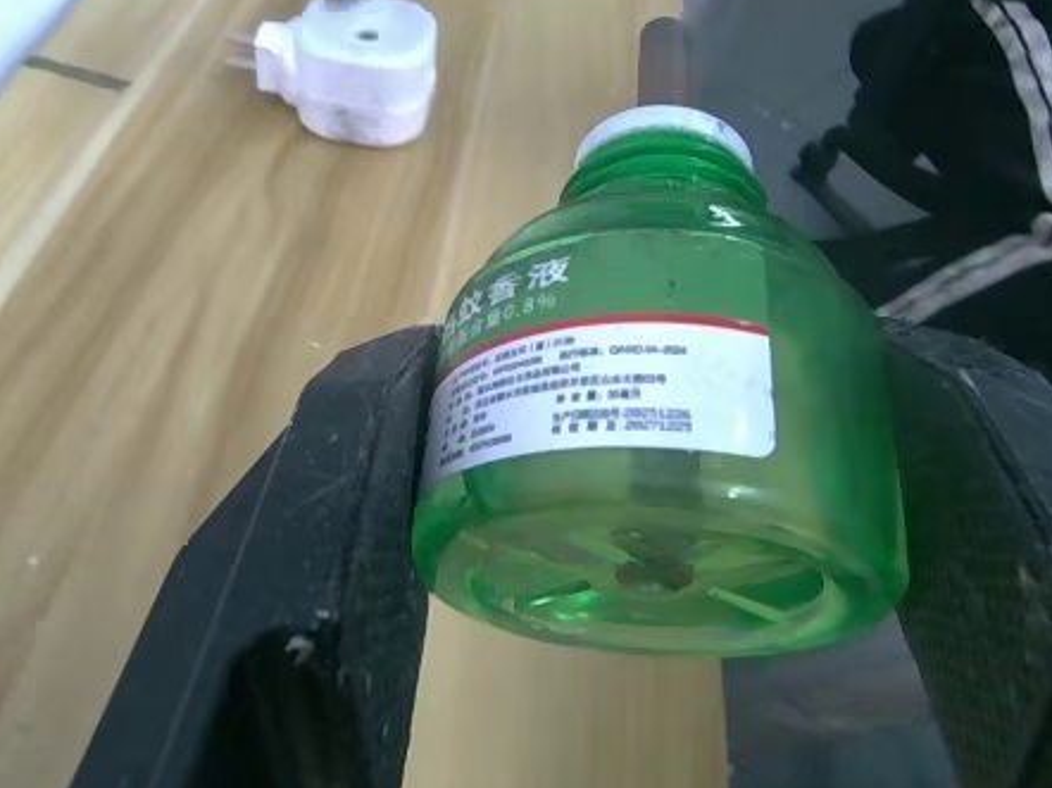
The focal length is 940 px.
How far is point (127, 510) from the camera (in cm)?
26.3
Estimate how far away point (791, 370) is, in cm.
7.2
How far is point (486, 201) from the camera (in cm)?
38.0
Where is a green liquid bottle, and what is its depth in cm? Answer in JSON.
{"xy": [660, 470], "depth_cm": 6.5}
